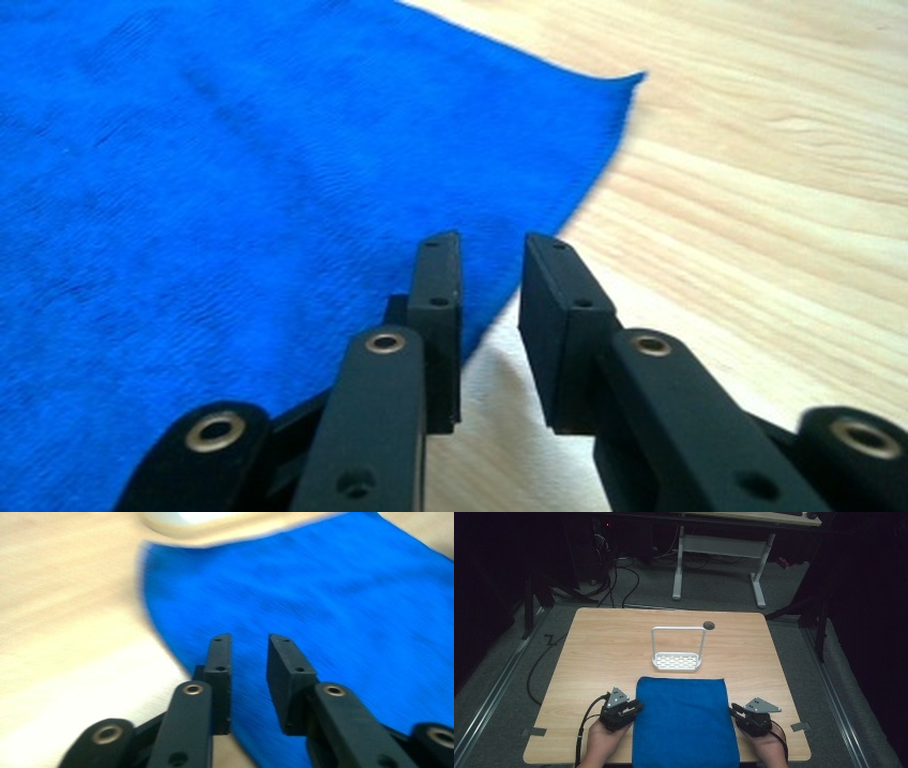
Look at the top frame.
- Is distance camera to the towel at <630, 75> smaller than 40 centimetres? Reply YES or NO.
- YES.
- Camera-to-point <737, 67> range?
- About 19.5 centimetres.
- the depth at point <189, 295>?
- About 12.8 centimetres.
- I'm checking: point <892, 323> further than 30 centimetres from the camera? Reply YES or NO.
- NO.
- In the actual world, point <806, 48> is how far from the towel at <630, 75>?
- About 9.5 centimetres.
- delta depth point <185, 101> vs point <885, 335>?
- About 4.4 centimetres.
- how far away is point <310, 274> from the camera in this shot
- About 13.2 centimetres.
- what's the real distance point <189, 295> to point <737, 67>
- About 22.4 centimetres.
